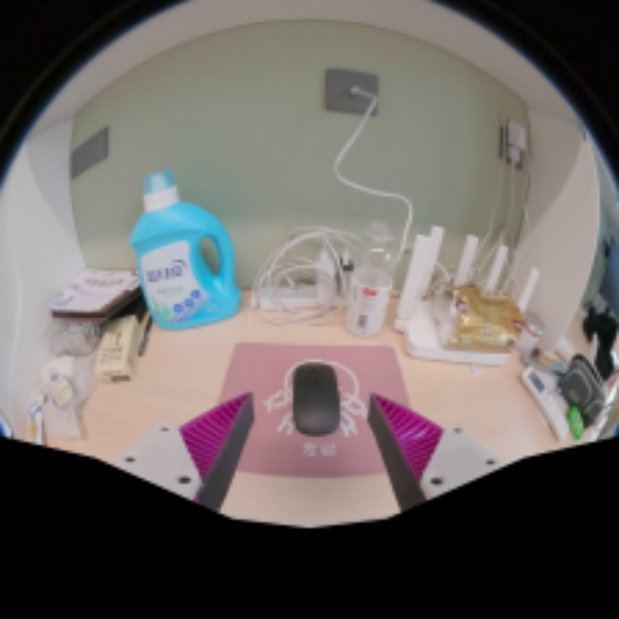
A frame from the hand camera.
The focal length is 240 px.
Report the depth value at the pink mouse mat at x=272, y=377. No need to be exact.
Estimated at 33 centimeters.
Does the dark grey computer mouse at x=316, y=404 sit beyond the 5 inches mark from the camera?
yes
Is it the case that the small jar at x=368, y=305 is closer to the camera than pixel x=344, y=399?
no
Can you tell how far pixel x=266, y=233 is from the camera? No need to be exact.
Maybe 44 centimeters.
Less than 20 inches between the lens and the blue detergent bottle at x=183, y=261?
yes
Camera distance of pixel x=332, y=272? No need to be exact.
It's roughly 40 centimeters from the lens.
